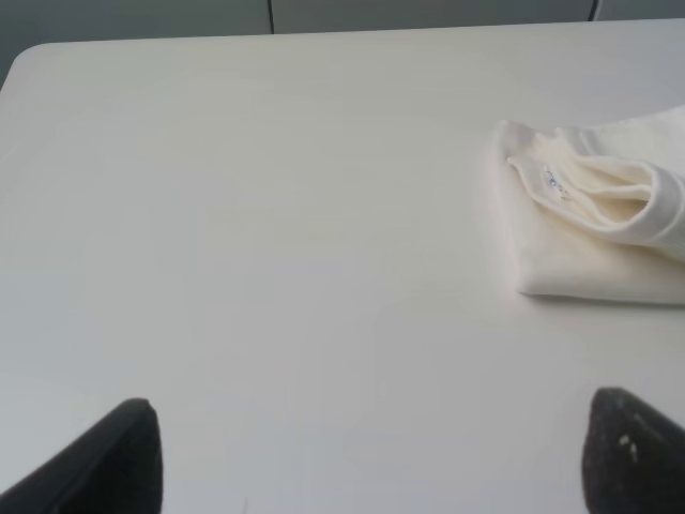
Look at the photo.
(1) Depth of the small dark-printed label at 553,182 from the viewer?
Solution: About 0.51 meters from the camera.
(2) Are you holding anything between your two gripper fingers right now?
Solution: No, nothing
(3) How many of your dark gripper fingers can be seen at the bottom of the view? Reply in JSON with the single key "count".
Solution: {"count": 2}
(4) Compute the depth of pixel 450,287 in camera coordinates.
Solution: I'd say 0.46 meters.
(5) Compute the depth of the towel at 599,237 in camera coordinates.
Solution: 0.44 meters from the camera.
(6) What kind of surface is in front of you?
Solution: It is a smooth, plain white tabletop.
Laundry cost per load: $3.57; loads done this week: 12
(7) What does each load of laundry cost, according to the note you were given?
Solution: $3.57 per load
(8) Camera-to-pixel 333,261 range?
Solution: Depth: 0.48 meters.
